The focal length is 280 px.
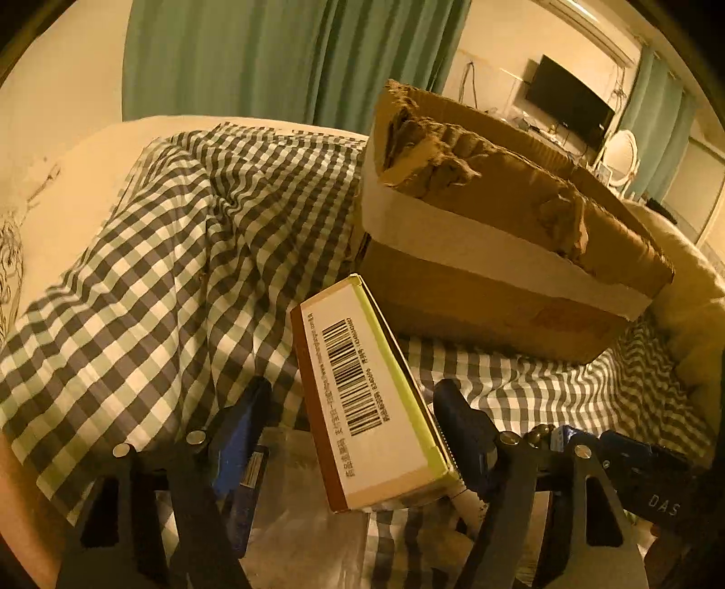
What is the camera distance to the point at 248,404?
8.9cm

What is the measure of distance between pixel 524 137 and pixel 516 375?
0.253m

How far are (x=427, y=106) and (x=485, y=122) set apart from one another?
0.066 meters

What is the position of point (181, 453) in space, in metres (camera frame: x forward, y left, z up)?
(0.062, 0.053, -0.044)

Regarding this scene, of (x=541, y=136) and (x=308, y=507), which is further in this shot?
(x=541, y=136)

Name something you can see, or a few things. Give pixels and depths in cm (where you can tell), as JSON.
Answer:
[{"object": "torn cardboard box", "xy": [498, 253], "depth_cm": 11.6}, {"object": "checked cloth", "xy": [157, 272]}, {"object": "barcode", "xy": [363, 399], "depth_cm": 8.2}, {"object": "clear plastic bag", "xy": [299, 521]}]

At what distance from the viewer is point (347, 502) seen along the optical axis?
65 millimetres

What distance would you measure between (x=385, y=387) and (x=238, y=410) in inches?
2.01

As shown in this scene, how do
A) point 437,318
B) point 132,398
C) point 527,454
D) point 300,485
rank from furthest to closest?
point 437,318
point 300,485
point 132,398
point 527,454

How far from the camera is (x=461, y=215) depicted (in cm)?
10.3

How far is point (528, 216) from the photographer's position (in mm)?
96

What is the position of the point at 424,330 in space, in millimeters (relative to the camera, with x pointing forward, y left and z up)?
(178, -42, -16)

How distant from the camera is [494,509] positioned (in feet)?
0.156

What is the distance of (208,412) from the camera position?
123mm

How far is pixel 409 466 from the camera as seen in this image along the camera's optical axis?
6.5 centimetres

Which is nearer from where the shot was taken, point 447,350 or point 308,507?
point 308,507

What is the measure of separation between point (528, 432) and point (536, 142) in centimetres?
29.3

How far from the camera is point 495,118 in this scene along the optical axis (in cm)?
22.7
